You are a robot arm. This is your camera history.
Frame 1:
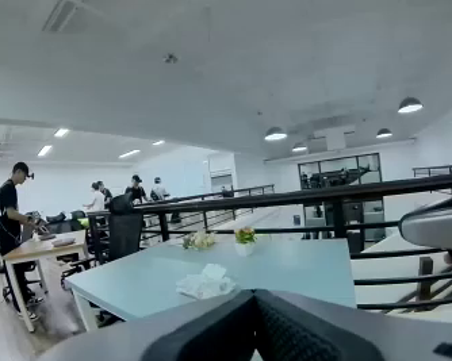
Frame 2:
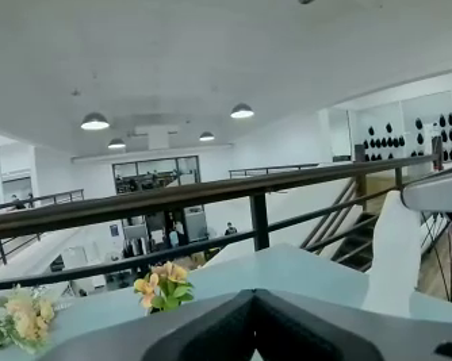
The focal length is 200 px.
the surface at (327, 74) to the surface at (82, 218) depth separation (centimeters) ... 294
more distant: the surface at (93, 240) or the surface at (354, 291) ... surface at (93, 240)
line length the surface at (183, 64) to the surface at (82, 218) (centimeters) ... 417
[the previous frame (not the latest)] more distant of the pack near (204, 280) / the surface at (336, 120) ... surface at (336, 120)
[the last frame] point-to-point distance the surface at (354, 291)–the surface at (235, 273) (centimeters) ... 33
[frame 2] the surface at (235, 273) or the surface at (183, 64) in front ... surface at (235, 273)
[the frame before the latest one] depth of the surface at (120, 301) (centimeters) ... 61
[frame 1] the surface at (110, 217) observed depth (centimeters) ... 186
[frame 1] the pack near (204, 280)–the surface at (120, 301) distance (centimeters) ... 31
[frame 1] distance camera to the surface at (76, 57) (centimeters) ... 228
